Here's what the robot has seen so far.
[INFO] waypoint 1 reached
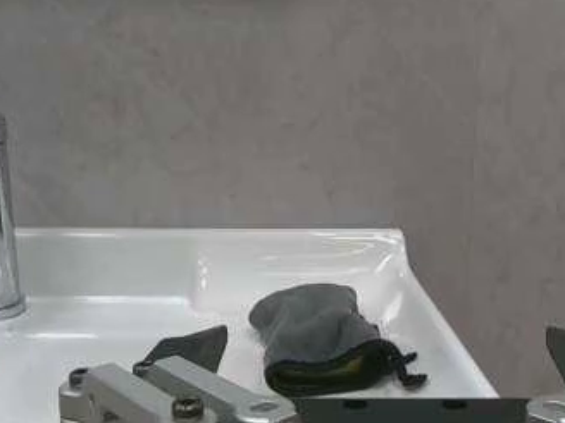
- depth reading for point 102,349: 63.1 cm
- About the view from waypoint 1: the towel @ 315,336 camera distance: 51.3 cm
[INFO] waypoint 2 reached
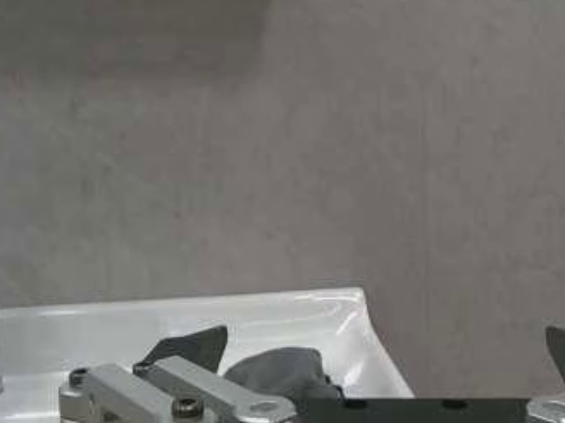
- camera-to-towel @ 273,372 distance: 61.5 cm
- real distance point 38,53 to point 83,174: 13.5 cm
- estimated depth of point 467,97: 77.1 cm
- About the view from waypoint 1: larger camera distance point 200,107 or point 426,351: point 200,107
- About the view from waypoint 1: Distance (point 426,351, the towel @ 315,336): 8.5 cm
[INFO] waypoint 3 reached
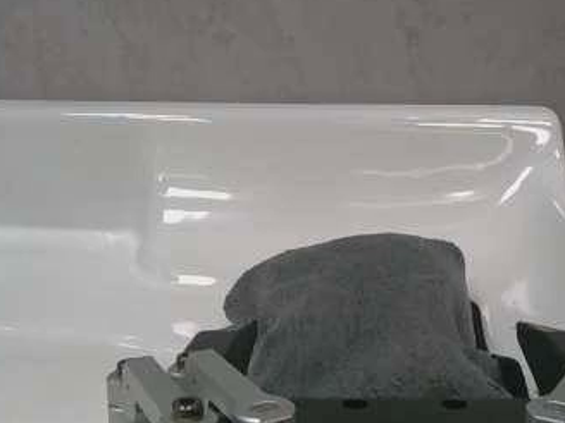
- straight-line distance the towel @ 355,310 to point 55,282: 18.7 cm
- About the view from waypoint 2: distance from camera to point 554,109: 77.9 cm
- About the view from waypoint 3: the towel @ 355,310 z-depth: 21.6 cm
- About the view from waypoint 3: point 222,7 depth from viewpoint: 36.4 cm
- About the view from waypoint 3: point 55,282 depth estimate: 34.6 cm
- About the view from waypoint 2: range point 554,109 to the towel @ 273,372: 45.9 cm
